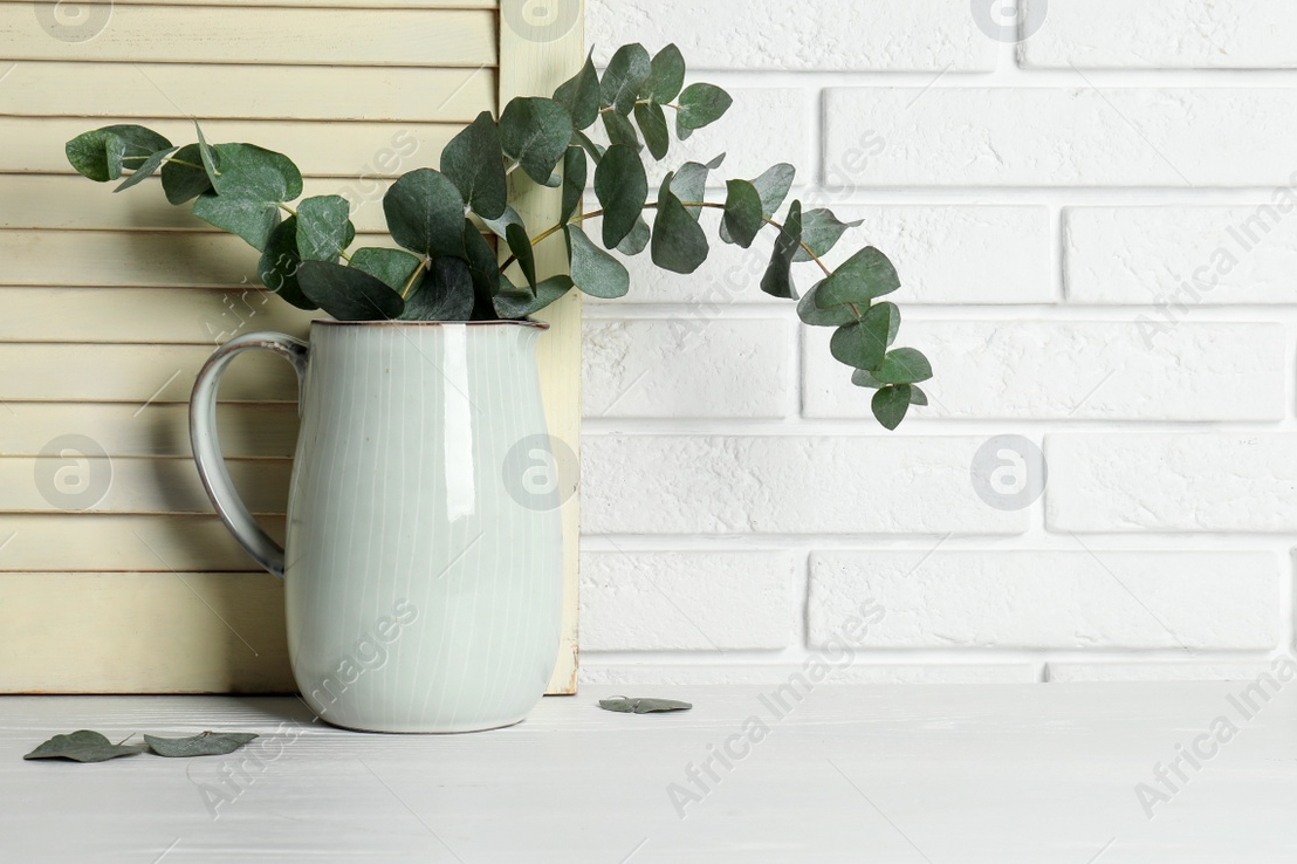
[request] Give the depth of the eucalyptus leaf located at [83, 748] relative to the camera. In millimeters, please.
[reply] approximately 804mm
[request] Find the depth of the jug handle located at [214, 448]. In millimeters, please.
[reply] approximately 875mm
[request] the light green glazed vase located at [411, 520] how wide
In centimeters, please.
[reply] approximately 14.5cm
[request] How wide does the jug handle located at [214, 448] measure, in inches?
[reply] approximately 2.1in
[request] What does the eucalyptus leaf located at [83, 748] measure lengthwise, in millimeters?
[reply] approximately 52mm
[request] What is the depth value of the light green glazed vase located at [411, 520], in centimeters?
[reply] approximately 82.3cm
